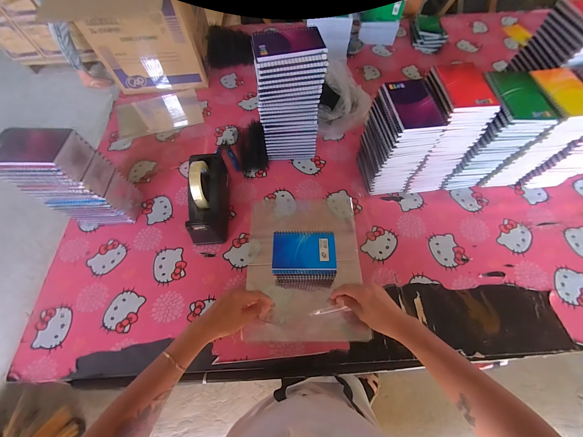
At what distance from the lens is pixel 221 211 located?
22.88 inches

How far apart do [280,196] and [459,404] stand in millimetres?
513

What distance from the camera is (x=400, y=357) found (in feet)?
1.565

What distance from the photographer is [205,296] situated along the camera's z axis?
0.538 m

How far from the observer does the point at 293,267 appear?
1.655 feet

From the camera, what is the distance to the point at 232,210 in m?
0.629

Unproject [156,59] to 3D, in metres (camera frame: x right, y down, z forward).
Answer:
(-0.426, -0.500, 0.782)

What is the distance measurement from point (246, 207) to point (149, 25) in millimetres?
590

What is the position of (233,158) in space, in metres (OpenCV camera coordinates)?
(-0.164, -0.170, 0.707)

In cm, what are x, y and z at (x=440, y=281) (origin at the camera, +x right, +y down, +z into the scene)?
(32.5, 13.7, 54.1)

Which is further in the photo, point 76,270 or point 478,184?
point 478,184

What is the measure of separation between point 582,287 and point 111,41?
1337 millimetres

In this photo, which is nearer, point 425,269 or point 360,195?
point 425,269

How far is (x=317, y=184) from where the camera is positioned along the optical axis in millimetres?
669

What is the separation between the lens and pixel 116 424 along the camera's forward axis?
1.036 feet

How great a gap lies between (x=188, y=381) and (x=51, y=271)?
411mm

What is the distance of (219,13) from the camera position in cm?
192.0

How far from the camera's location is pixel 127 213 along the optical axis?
0.598 m

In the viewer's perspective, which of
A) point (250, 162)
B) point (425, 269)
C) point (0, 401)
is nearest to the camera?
point (425, 269)

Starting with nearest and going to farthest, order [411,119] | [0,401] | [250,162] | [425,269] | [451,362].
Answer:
[451,362]
[411,119]
[425,269]
[250,162]
[0,401]

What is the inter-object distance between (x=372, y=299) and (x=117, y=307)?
523 mm

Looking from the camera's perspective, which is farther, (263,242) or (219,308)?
(263,242)

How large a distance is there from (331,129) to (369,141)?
164mm
